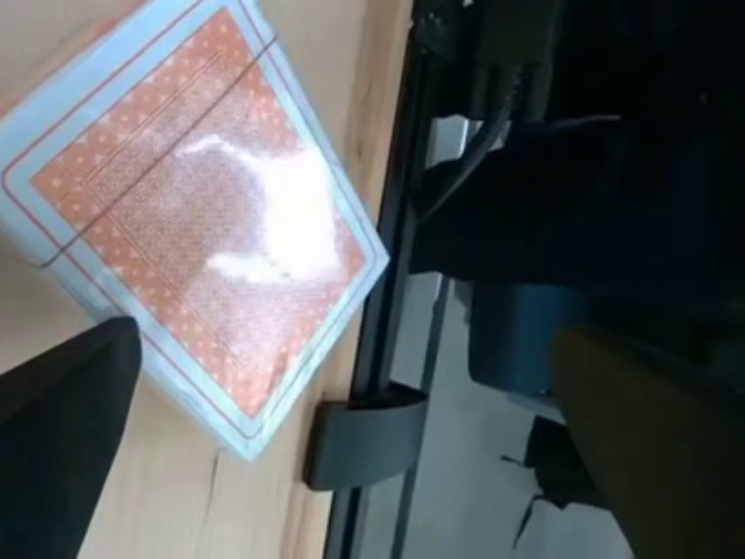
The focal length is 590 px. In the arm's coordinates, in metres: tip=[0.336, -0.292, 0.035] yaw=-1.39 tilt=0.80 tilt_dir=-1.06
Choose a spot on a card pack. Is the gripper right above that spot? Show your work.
Card pack: pixel (170, 201)
Spot straight below the gripper: (227, 307)
Error right in the picture ~ -0.015 m
Error up in the picture ~ 0.025 m
Picture right, in the arm's axes = (cos(yaw), sin(yaw)) = (cos(-1.39), sin(-1.39)) = (0.180, -0.984)
Picture up, in the arm's axes = (-sin(yaw), cos(yaw)) = (0.984, 0.180)
Move = error right * picture right + error up * picture up = -0.015 * (0.180, -0.984) + 0.025 * (0.984, 0.180) = (0.022, 0.019) m
New position = tip + move = (0.336, -0.292) + (0.022, 0.019) = (0.358, -0.273) m
Distance to move = sqrt(0.022**2 + 0.019**2) = 0.029 m
Lined up (within 0.02 m)? 0.029 >= 0.02, so no
